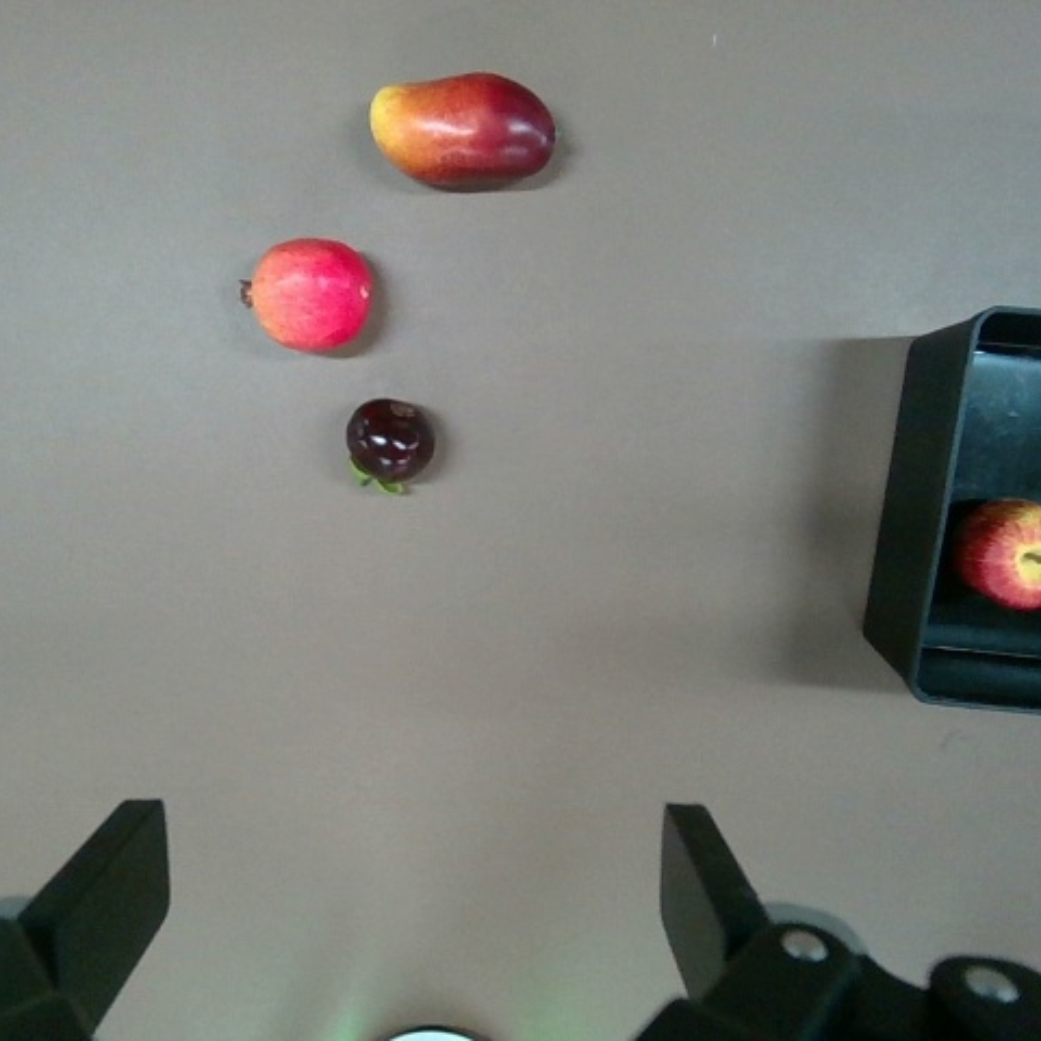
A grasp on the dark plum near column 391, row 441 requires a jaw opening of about 5.9 centimeters.
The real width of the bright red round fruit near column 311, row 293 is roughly 7.7 centimeters.
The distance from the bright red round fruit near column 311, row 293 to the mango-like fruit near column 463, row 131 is 14.0 centimeters.
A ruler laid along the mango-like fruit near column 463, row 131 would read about 11.5 centimeters.
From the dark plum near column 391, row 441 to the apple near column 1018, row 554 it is 41.4 centimeters.
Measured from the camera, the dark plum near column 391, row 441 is 56.5 centimeters away.
